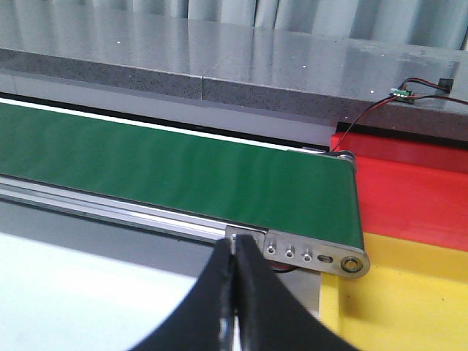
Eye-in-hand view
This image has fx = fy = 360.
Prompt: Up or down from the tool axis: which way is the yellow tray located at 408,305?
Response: down

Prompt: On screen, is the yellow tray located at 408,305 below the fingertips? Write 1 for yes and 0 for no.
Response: 1

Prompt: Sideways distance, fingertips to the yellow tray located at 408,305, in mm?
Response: right 152

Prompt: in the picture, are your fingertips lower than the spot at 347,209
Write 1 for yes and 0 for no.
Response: 1

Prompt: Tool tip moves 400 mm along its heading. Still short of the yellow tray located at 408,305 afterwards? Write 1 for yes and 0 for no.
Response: 0

